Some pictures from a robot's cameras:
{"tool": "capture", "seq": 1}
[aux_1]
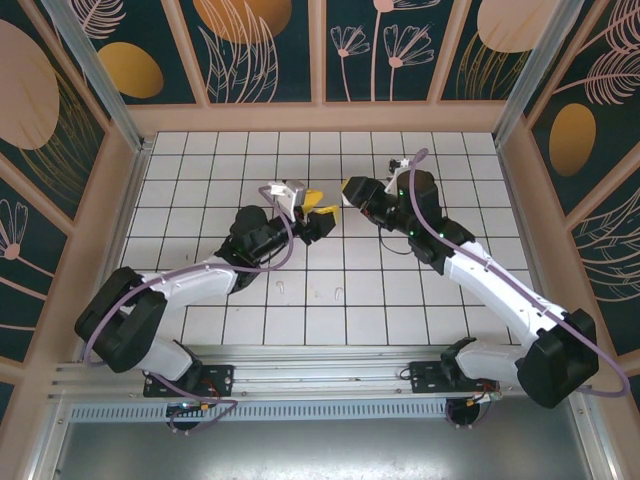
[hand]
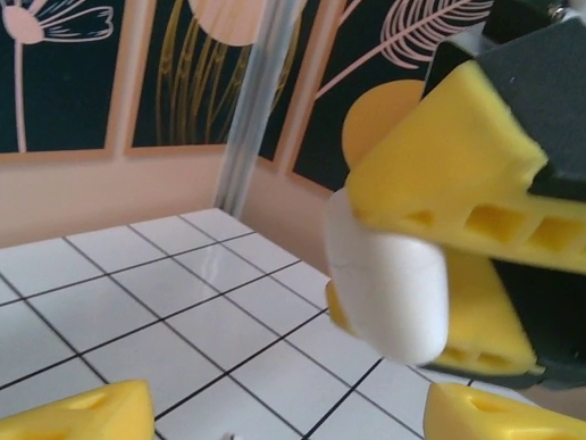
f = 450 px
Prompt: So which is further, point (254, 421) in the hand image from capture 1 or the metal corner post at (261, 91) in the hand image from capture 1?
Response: metal corner post at (261, 91) in the hand image from capture 1

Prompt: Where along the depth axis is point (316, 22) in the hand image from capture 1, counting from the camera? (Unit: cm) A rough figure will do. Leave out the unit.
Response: 72

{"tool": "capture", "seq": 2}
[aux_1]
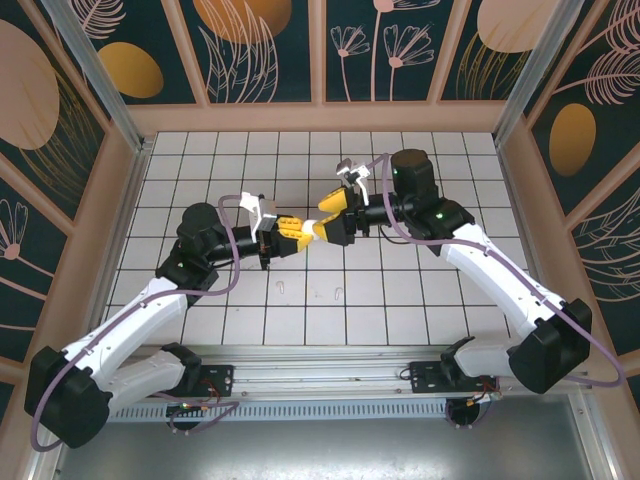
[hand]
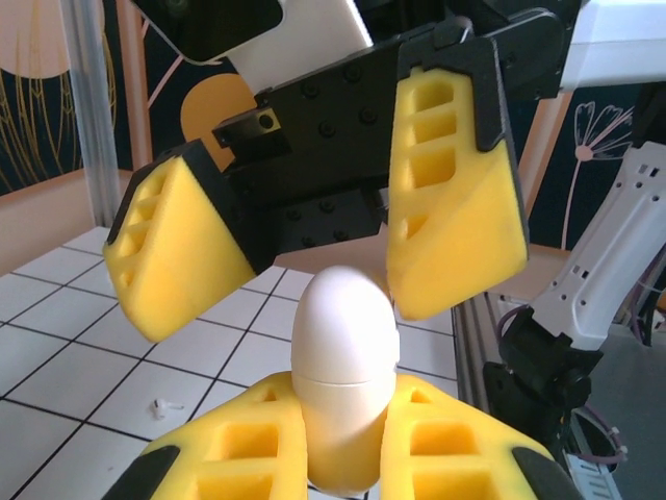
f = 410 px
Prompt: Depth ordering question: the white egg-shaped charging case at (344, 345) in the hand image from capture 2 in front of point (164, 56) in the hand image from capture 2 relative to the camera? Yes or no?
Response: yes

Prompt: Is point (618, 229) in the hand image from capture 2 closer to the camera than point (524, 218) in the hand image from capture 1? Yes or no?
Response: no

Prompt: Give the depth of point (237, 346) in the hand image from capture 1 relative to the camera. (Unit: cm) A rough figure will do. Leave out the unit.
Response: 49

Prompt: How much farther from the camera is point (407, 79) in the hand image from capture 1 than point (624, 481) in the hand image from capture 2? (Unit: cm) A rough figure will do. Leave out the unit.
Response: 22

